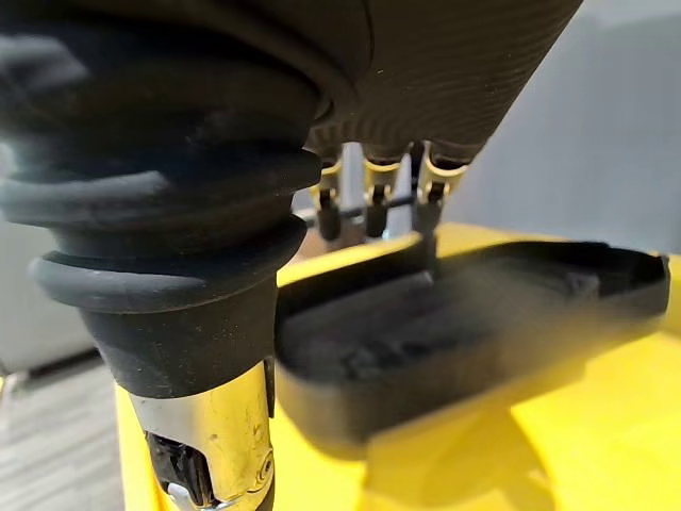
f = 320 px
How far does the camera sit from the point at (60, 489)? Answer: 84.7 cm
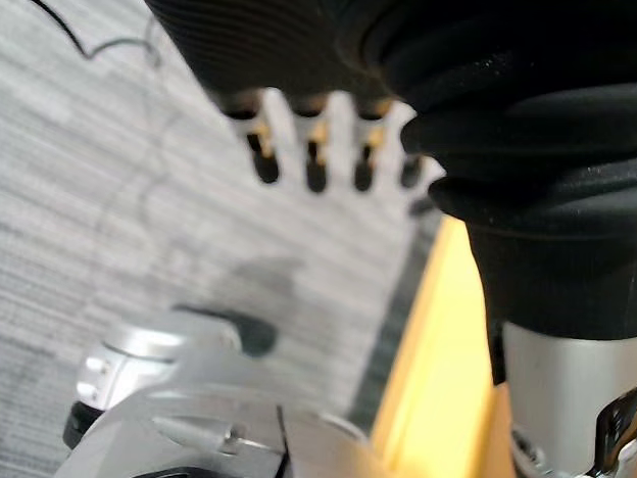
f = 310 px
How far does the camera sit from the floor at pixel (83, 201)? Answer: 46.6 cm
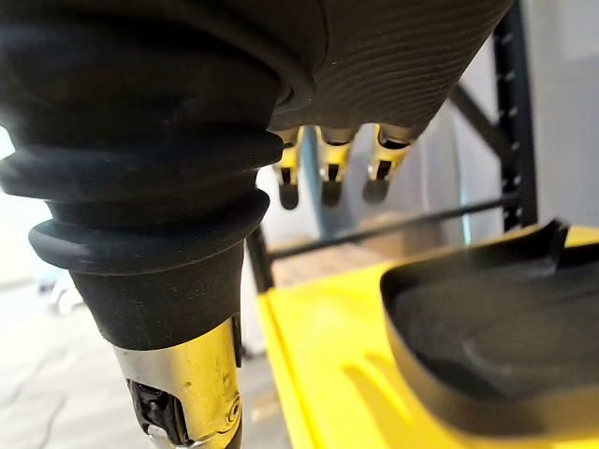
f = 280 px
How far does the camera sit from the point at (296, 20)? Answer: 4.7 cm
